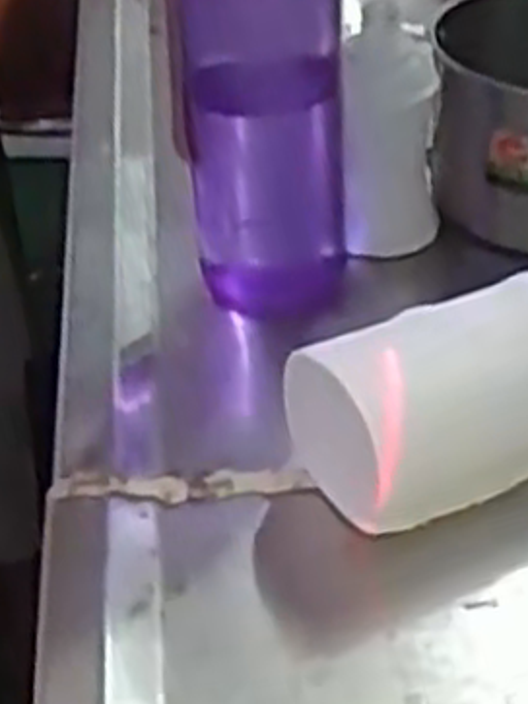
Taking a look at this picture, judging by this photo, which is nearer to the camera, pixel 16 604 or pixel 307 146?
pixel 307 146

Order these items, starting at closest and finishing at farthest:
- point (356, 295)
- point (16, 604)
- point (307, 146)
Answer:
point (307, 146) → point (356, 295) → point (16, 604)

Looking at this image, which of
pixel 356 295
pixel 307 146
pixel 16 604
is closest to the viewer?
pixel 307 146

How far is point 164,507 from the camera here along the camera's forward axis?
0.555 m

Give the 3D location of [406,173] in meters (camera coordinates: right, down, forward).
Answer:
(0.068, -0.085, 0.660)

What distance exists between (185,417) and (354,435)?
0.195 m

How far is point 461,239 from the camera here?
70.8 centimetres

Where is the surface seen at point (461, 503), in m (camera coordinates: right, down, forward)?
(0.079, 0.061, 0.546)

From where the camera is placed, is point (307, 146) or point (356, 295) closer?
point (307, 146)

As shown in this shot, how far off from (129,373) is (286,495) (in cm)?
18.0

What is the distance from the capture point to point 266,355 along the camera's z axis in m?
0.682

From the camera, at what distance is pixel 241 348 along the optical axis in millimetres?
678

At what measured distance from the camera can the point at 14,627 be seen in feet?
4.373

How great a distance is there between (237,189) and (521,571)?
0.240 metres

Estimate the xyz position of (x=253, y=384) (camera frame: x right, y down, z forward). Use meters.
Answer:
(-0.005, 0.017, 0.692)

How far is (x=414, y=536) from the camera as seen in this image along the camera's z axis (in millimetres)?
539

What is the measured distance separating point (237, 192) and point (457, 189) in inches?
4.69

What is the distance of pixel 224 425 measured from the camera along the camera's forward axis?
714 millimetres

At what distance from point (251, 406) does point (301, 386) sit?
6.19 inches

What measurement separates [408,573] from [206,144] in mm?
220

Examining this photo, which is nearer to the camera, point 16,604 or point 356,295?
point 356,295

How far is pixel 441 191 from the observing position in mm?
717

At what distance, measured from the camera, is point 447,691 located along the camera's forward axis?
47.1 centimetres
